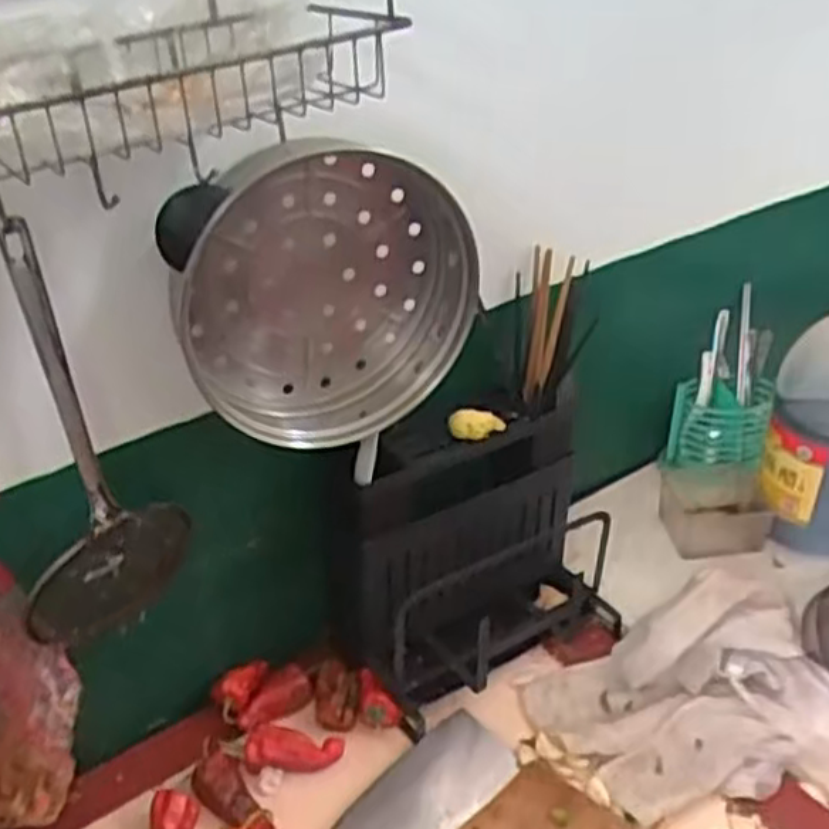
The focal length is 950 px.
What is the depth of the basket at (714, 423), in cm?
117.2
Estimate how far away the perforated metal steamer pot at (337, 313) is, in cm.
75.4
